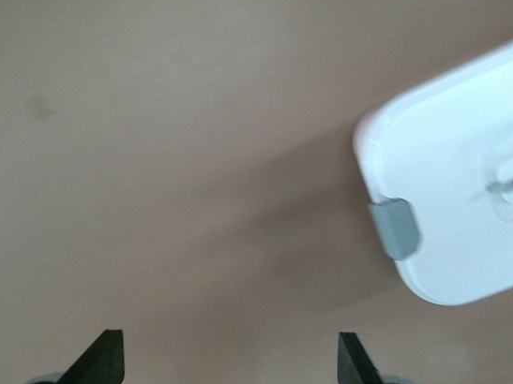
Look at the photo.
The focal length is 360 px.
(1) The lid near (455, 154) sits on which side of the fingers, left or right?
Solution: right
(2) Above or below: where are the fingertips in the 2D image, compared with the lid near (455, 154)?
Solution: below
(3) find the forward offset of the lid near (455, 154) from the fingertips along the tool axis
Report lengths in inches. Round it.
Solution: 7 in
